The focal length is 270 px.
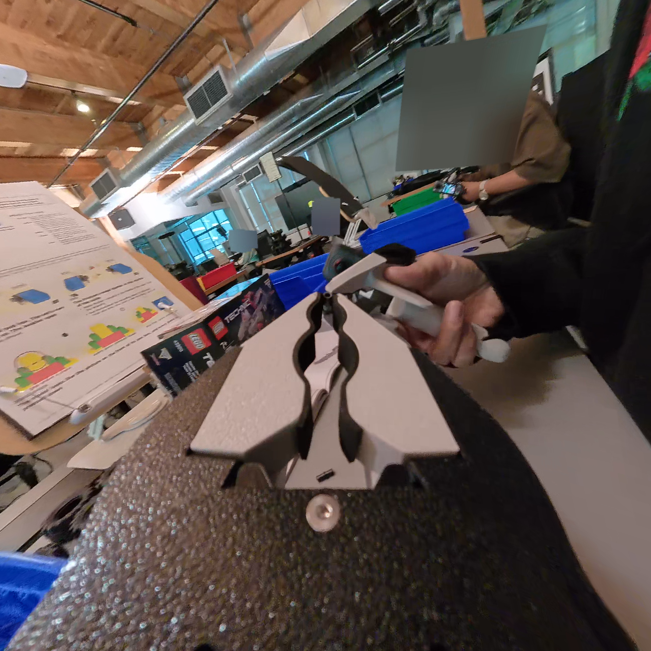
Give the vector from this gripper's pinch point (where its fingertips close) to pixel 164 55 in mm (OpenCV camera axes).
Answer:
(-1595, -2660, 2555)

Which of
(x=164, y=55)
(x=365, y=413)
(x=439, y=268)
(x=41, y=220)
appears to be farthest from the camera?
(x=164, y=55)

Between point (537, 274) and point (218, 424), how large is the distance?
288 mm

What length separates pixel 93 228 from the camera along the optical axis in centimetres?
52.5

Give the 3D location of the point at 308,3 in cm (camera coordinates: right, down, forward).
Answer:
(-17.7, -332.3, 281.9)

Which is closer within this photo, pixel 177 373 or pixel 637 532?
pixel 637 532

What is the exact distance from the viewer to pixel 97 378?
0.39m

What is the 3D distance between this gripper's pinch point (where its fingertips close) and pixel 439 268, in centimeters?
11.7

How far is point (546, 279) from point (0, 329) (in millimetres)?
640

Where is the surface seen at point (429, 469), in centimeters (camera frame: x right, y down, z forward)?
(2.3, 3.2, 6.1)

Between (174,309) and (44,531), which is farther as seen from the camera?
(174,309)

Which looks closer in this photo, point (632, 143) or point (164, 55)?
point (632, 143)

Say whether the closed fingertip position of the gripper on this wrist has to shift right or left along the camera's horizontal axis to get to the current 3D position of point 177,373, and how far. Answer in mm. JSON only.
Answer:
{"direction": "left", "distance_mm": 210}

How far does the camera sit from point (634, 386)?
0.18 m

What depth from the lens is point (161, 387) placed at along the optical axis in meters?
0.39

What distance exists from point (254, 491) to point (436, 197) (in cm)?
182.4

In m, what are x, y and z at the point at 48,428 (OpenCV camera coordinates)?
(-0.341, 0.127, 0.337)

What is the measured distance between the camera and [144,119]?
4.60 meters

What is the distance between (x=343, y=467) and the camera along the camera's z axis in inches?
9.78

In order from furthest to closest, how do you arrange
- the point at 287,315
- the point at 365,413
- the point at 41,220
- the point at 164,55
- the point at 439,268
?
the point at 164,55 → the point at 41,220 → the point at 439,268 → the point at 287,315 → the point at 365,413

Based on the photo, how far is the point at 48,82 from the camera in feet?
8.96

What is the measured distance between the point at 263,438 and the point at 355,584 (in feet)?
0.11

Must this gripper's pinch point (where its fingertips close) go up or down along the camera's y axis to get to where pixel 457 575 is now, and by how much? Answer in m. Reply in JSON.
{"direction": "down", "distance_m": 0.054}

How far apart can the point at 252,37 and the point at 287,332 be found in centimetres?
514.8

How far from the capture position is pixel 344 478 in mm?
237

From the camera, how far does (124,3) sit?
2.71m

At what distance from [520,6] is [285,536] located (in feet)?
22.37
